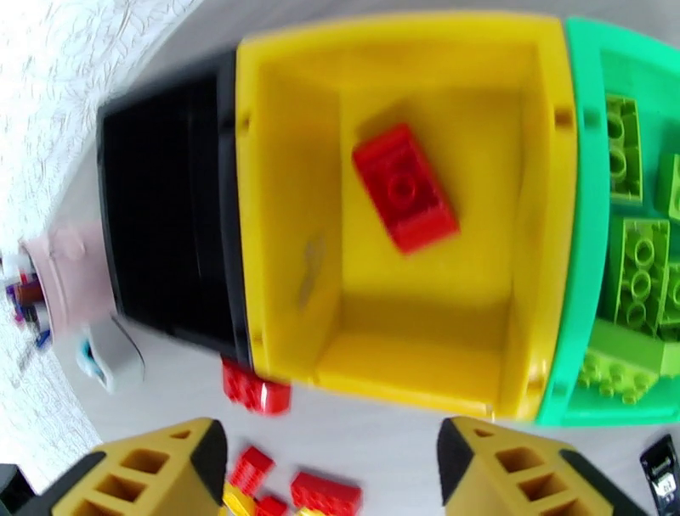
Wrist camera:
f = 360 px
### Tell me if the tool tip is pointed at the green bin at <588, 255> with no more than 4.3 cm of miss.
No

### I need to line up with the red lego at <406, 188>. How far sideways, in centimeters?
Roughly 3.0 cm right.

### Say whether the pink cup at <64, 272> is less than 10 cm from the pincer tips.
No

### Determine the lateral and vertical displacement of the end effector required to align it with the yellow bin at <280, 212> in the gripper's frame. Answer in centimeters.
Aligning the claw with the yellow bin at <280, 212> in the tool frame takes 2.5 cm left and 3.6 cm up.

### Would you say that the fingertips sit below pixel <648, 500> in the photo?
No.

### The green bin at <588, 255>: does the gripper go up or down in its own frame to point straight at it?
In the end effector's frame, the vertical direction toward the green bin at <588, 255> is up.

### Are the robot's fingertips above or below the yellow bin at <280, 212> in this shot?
In the shot, the robot's fingertips are below the yellow bin at <280, 212>.

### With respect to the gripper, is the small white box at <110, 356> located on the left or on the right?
left

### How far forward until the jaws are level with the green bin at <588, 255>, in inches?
Close to 0.8 in.

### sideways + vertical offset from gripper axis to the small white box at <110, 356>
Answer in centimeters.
The gripper should go 24.8 cm left and 15.3 cm down.

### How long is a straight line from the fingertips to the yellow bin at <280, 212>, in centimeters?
About 9.1 cm.

